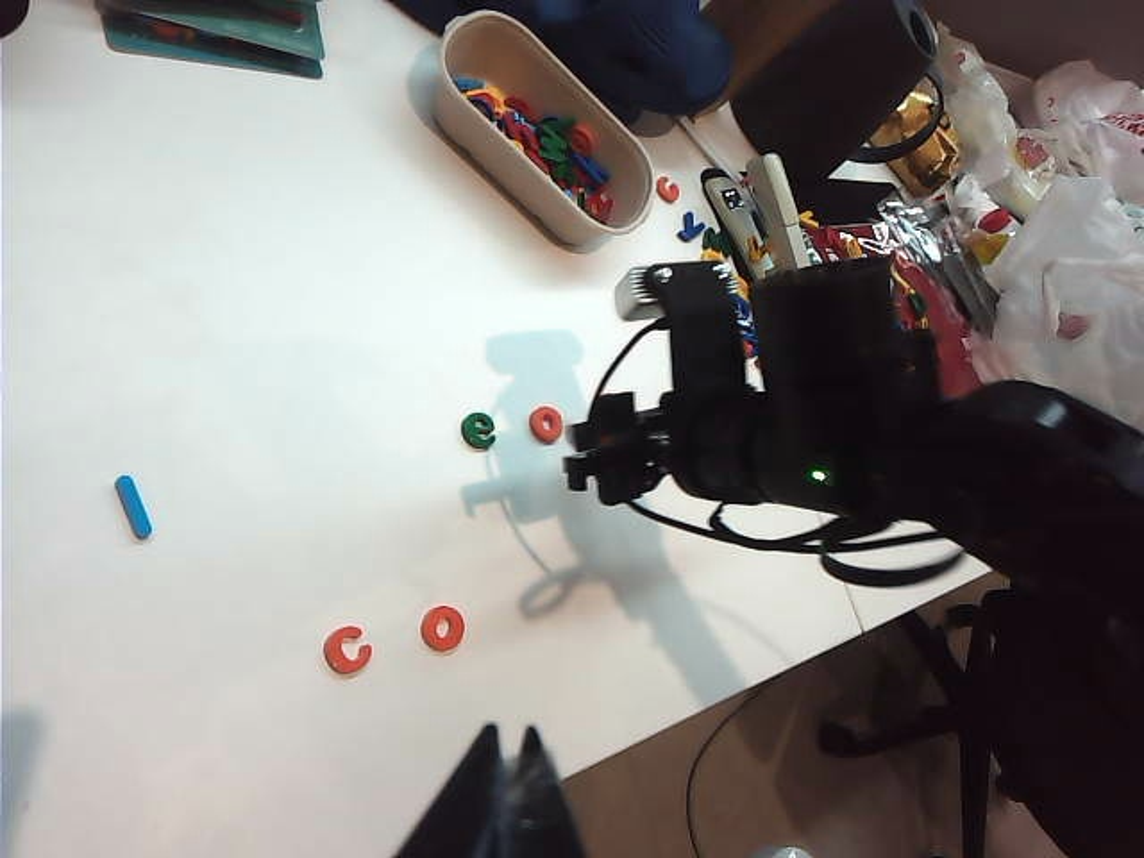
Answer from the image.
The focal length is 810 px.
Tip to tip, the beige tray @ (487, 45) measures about 18.9 cm.
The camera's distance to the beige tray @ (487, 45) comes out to 61.6 cm.
